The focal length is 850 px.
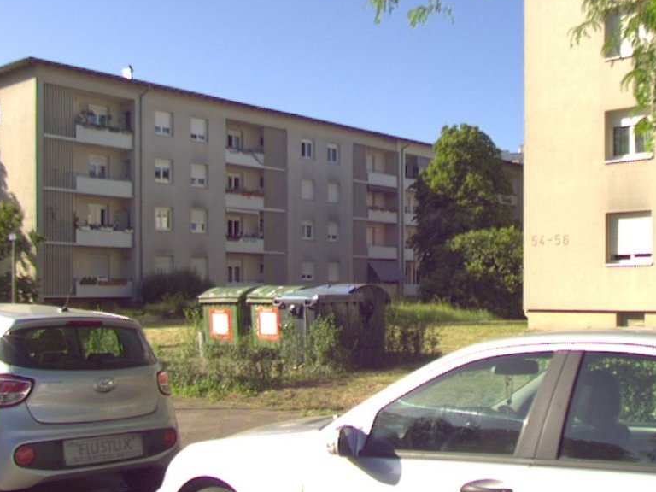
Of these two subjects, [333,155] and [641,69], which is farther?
[333,155]

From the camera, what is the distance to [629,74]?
5443mm

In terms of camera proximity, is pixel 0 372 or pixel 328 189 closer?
pixel 0 372

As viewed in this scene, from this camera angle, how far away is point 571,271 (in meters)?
23.8

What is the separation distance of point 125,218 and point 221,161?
289 inches

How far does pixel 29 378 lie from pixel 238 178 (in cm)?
5154

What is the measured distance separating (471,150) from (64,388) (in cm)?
4983

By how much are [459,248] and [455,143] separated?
13.1m

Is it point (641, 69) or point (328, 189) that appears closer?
point (641, 69)

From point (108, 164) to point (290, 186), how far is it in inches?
524

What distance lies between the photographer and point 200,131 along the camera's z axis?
53.0m

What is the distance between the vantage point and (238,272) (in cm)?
5665

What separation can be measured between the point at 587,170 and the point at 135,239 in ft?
102

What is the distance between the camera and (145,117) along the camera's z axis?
163 ft

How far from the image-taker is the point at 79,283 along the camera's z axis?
46.4 m

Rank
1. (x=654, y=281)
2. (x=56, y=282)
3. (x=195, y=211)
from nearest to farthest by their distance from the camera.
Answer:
1. (x=654, y=281)
2. (x=56, y=282)
3. (x=195, y=211)

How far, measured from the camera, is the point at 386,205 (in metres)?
67.5

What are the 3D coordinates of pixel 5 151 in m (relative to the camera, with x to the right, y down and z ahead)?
(-17.43, -4.95, 46.81)

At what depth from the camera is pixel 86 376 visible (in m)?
6.08

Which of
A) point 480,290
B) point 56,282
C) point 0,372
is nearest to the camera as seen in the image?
point 0,372

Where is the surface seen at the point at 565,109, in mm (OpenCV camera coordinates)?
(6758, -3754, 24179)

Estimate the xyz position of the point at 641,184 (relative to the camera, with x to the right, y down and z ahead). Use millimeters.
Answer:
(8357, -1582, 22551)

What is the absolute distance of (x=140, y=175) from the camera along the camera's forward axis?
162 ft
